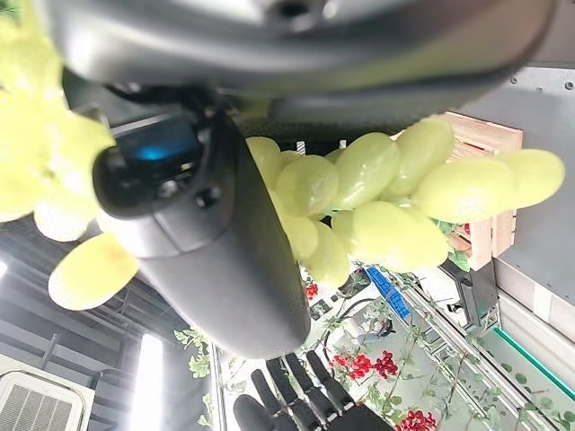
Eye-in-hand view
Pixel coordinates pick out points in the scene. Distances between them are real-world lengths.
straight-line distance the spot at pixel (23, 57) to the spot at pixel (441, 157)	5.2 inches
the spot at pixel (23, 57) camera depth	2.8 inches
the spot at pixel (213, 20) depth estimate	1.6 inches
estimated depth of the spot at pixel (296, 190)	4.0 inches
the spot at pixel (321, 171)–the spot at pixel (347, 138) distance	0.8 inches
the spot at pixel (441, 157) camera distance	4.0 inches
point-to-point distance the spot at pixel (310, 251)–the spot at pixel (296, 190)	1.0 inches
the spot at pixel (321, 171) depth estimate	4.0 inches
